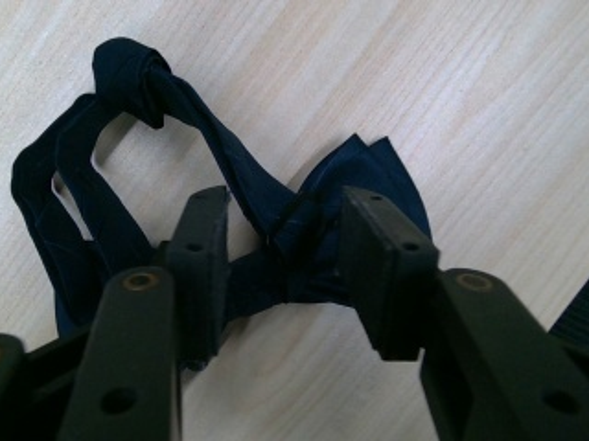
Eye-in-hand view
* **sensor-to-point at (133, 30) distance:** 12 centimeters
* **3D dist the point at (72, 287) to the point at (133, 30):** 8 centimeters
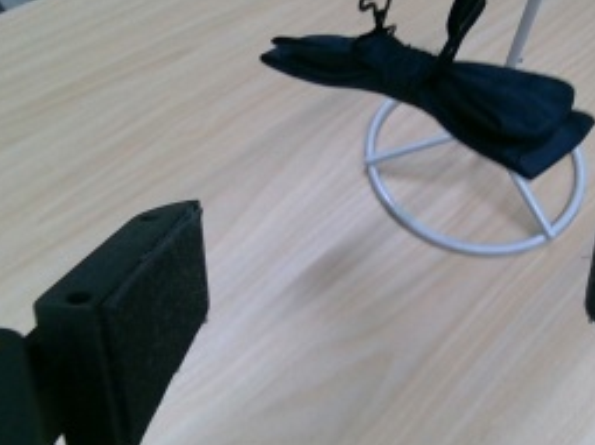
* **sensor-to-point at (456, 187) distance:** 30 centimeters
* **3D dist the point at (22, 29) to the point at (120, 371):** 38 centimeters
